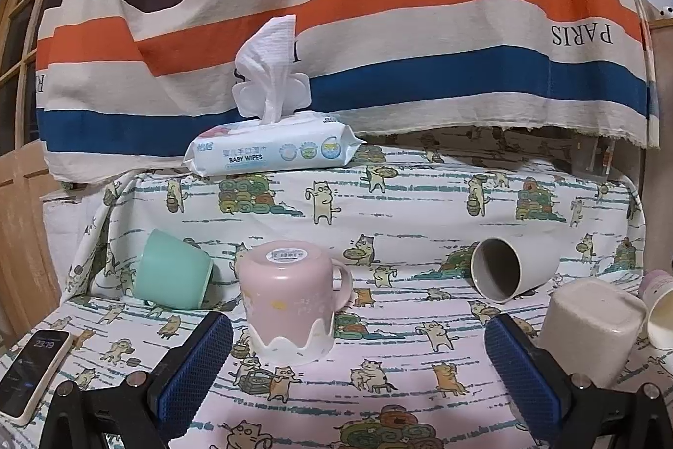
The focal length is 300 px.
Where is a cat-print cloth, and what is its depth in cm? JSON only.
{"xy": [397, 390], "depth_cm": 21.3}
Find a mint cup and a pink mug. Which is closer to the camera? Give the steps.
Mint cup: at (172, 273), depth ≈ 29.8 cm
Pink mug: at (290, 297), depth ≈ 22.2 cm
Comparison: 22.2 < 29.8
Closer: pink mug
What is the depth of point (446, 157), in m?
0.453
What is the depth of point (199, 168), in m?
0.326
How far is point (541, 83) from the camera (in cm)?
32.2
